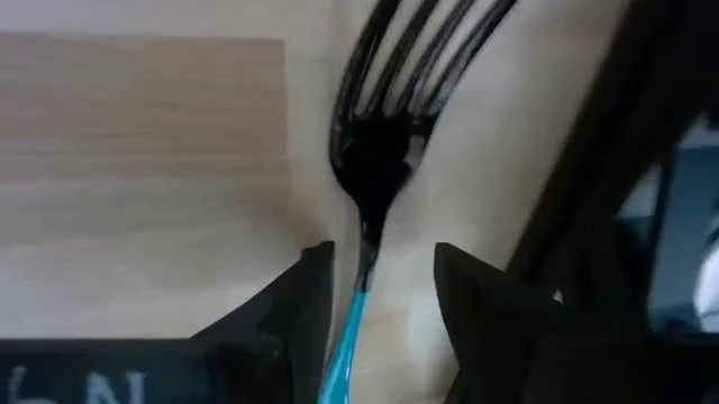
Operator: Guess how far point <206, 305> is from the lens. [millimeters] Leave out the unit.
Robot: 105
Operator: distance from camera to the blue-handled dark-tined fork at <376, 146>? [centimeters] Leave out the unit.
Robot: 9.0
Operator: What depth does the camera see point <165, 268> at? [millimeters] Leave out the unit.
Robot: 94
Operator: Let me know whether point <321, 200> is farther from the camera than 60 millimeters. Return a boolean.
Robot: True
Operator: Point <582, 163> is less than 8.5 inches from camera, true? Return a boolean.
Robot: True
